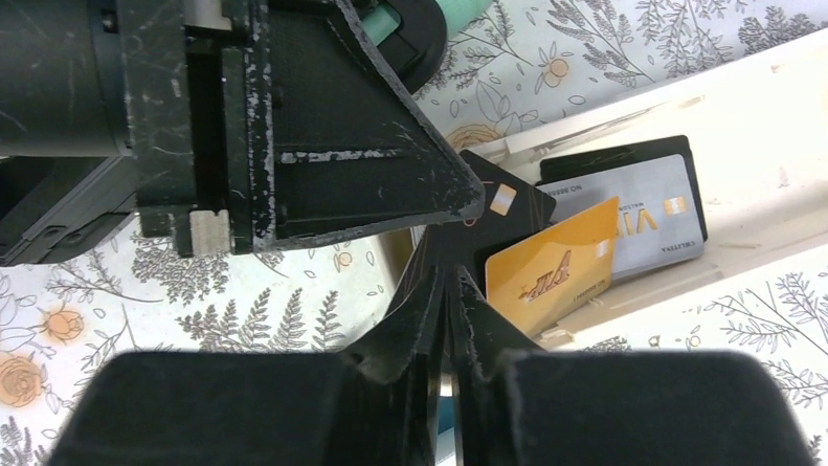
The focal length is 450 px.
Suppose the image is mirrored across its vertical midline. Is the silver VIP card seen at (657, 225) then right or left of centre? left
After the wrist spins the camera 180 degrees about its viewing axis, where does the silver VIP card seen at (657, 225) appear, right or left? left
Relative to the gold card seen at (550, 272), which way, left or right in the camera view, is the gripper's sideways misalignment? left
